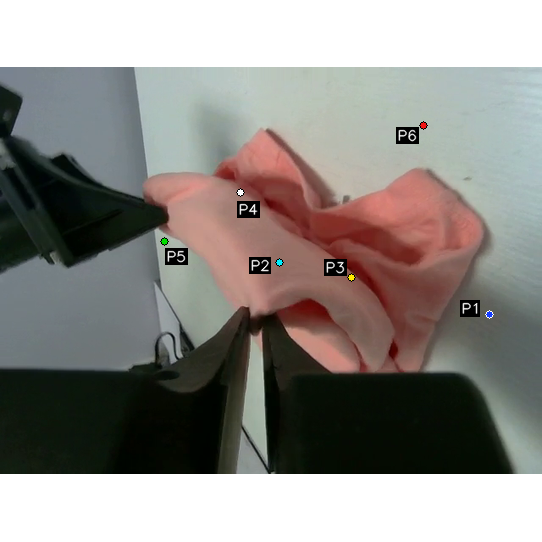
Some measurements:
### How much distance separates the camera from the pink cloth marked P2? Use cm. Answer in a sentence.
I'd estimate 18.5cm.

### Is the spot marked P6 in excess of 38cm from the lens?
no

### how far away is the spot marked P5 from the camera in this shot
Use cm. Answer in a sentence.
I'd estimate 72.7cm.

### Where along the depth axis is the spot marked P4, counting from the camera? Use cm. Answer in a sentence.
The depth is 24.8cm.

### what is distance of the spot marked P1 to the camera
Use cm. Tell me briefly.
Estimated at 17.2cm.

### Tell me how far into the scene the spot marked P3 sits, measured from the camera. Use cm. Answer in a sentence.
It's 19.2cm away.

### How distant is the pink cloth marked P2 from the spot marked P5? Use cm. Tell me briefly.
Around 59.6cm.

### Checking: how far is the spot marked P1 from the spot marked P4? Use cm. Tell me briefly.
About 17.7cm.

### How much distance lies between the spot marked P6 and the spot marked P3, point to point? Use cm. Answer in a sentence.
It's about 9.0cm.

